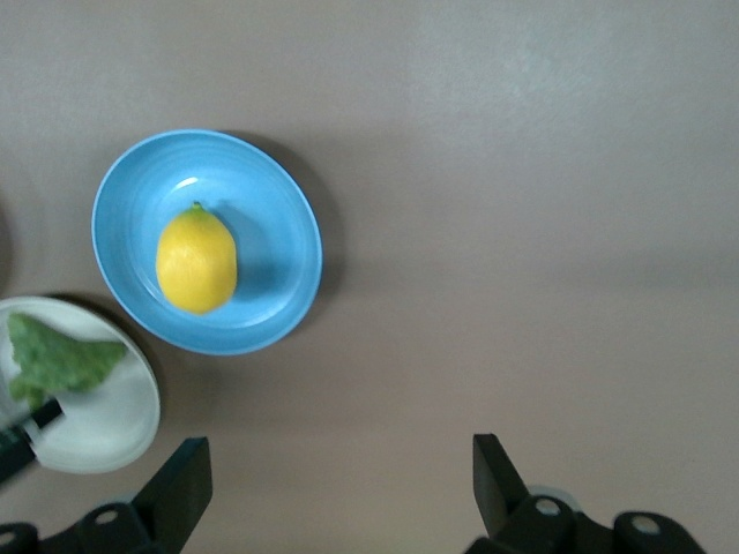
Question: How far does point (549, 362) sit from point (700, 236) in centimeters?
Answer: 16.7

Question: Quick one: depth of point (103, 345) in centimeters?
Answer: 43.3

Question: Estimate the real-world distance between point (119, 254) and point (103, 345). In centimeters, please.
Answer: 10.3

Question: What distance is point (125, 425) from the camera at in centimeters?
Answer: 46.3

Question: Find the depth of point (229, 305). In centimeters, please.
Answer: 41.3

